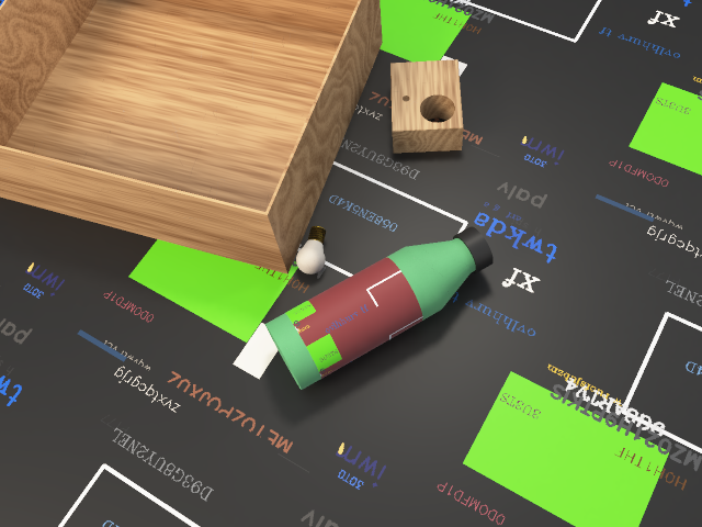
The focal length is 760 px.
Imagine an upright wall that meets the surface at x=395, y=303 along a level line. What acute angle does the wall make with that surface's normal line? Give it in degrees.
36
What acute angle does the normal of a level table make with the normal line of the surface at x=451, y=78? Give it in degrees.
0
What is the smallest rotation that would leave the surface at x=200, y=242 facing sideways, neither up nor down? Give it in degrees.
0
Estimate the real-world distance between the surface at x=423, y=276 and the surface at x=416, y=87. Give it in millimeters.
174
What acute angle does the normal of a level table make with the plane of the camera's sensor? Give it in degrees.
62
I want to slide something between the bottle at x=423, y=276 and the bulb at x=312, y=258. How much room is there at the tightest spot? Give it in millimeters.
28
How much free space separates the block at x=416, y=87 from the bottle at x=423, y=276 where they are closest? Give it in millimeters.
86
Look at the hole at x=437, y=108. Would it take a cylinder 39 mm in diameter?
nope
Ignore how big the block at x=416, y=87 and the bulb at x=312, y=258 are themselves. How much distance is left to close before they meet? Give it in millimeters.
90
